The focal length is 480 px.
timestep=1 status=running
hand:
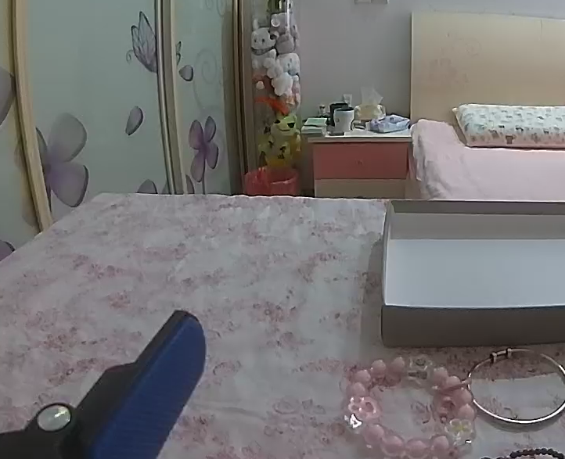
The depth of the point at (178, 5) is 1.65 m.
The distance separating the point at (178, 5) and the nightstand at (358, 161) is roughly 1.05 m.
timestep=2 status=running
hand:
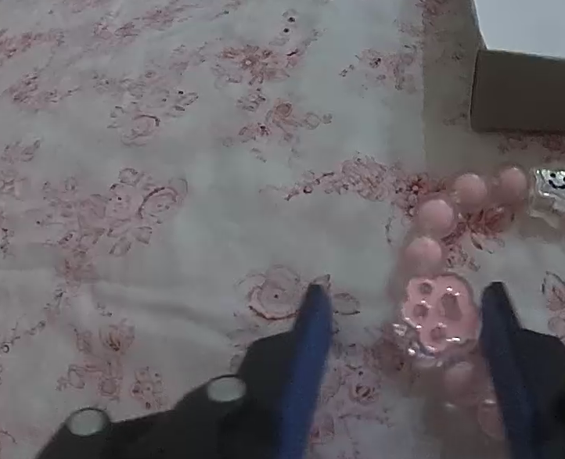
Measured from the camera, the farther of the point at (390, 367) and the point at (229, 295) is the point at (229, 295).
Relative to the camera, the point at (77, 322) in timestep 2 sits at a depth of 0.15 m.
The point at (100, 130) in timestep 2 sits 0.20 m from the camera.
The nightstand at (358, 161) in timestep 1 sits 2.15 m from the camera.
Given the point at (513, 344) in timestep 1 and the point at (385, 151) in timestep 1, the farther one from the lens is the point at (385, 151) in timestep 1.
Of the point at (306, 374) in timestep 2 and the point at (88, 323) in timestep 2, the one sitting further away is the point at (88, 323) in timestep 2.
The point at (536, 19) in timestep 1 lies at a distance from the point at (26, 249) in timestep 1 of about 2.38 m.
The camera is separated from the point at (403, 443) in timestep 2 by 0.11 m.
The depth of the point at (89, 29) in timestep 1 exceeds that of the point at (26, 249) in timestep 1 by 0.65 m.
